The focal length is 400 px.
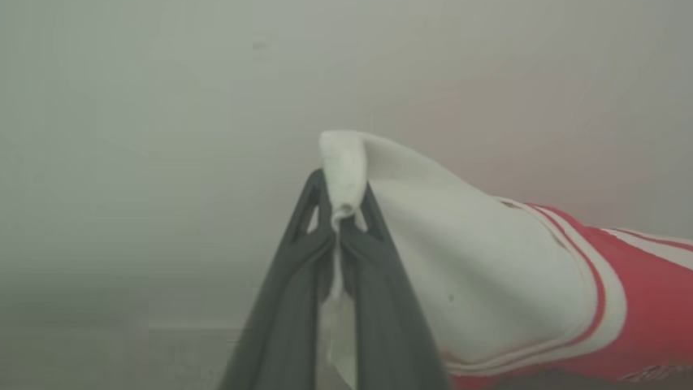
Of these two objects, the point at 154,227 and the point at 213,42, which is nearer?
the point at 213,42

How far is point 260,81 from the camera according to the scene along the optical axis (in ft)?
1.059

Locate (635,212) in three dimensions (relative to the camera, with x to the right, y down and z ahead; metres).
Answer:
(0.311, 0.020, 0.417)

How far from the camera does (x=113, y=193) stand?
38.0 centimetres

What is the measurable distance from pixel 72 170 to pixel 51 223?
74 millimetres

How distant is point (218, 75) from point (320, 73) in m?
0.083

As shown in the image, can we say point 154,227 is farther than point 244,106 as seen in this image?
Yes

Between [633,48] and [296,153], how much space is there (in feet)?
1.012

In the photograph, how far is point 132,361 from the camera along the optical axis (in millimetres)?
264

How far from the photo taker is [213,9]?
0.290 metres

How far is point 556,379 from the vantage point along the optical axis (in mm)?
288

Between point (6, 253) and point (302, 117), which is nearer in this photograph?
point (302, 117)

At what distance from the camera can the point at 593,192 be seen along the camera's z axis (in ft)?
1.309

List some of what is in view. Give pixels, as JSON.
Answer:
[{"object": "garment", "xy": [690, 310]}]

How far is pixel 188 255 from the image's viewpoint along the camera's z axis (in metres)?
0.424

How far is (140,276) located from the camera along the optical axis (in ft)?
1.443

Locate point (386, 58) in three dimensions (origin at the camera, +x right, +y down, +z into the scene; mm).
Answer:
(32, -112, 315)

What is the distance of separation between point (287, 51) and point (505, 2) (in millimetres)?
178
